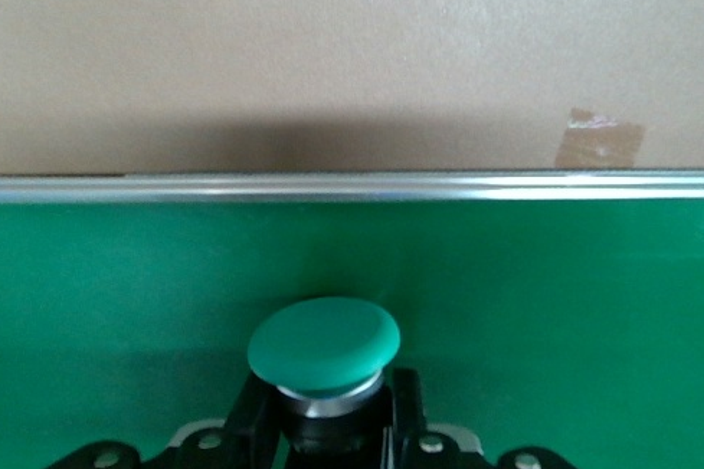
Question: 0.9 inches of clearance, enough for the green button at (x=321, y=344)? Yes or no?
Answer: No.

